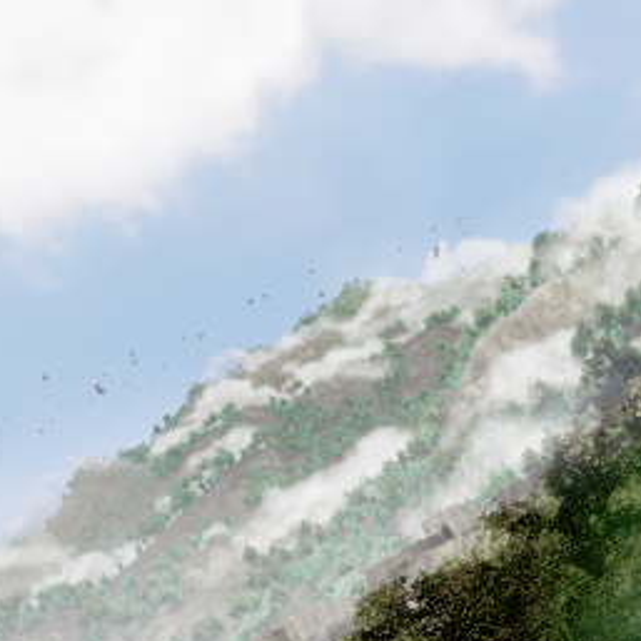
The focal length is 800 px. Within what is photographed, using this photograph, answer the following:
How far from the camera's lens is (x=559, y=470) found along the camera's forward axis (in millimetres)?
22478

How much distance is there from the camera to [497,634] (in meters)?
11.3

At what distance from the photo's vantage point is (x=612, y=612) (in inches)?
501

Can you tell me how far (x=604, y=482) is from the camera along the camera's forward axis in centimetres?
2250

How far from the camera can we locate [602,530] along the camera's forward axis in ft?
70.4
